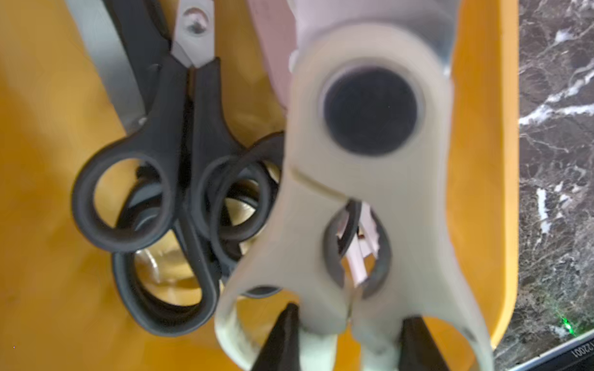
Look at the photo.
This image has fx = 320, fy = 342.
- Give the depth of the cream scissors at column 312, row 231 relative to the camera.
1) 10.8 cm
2) 16.5 cm
3) 7.0 cm
- 3)
- Check which of the surface at column 313, row 354 and the surface at column 202, row 186 is farther from the camera.
1) the surface at column 313, row 354
2) the surface at column 202, row 186
- 2)
- The surface at column 152, row 12: more than 6 cm from the lens or not?
1) No
2) Yes
- 2)
- Along the viewing direction, how far away is the surface at column 478, row 100?
1) 9.3 cm
2) 16.7 cm
- 1)
- So which is further, the surface at column 447, row 296 or the surface at column 275, row 70?
1) the surface at column 275, row 70
2) the surface at column 447, row 296
- 1)
